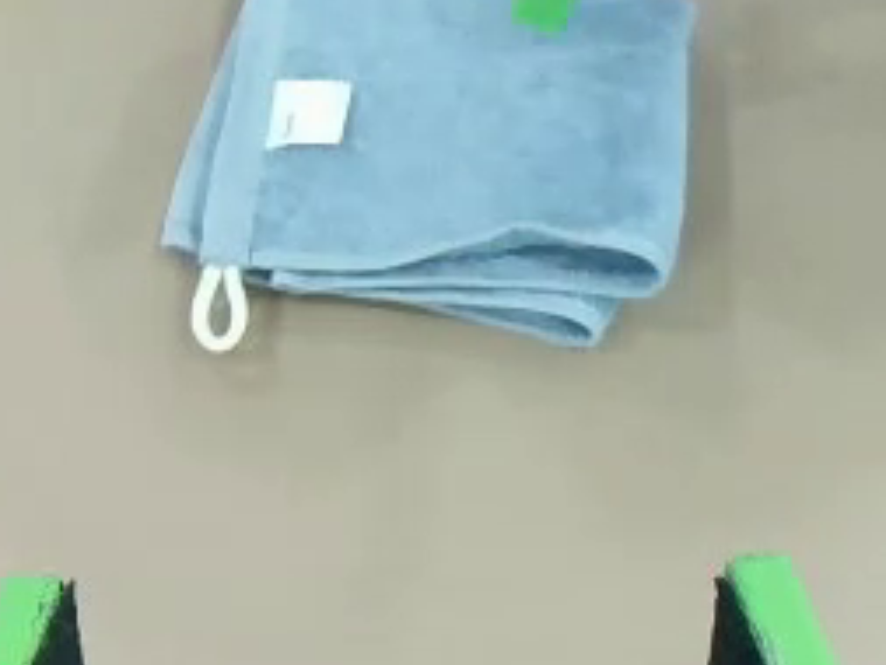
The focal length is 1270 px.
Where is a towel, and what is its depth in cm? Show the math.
Location: (404, 145)
Edges: (210, 93), (686, 177)
Apparent size = √((686 − 210)² + (177 − 93)²) = 483 px
Real size ≈ 19.6 cm
Distance = focal length × real size / apparent size = 1270 × 19.6 / 483 = 51.5 cm
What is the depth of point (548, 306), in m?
0.474
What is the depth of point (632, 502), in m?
0.449
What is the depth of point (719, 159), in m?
0.519
